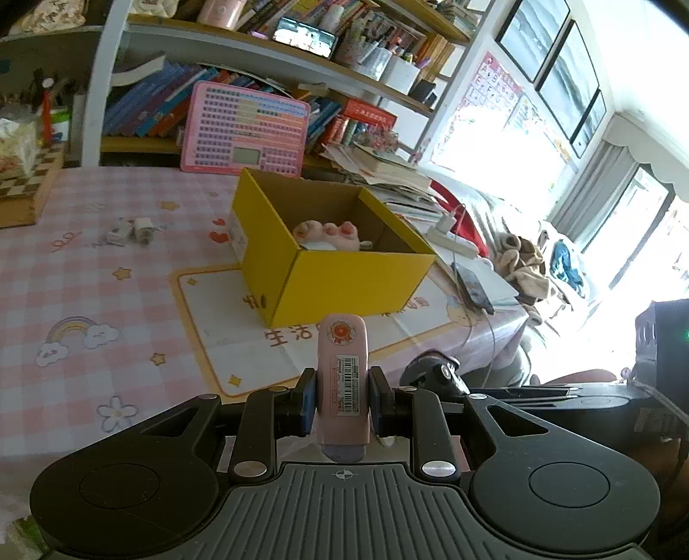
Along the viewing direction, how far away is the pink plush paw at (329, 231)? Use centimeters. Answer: roughly 48.8 cm
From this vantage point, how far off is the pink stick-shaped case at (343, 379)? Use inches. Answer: roughly 5.4 in
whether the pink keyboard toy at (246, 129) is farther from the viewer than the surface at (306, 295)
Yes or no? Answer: yes
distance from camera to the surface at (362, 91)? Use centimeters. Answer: roughly 101.9 cm
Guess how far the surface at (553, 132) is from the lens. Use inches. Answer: roughly 73.0 in
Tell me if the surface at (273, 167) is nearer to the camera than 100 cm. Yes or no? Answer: yes
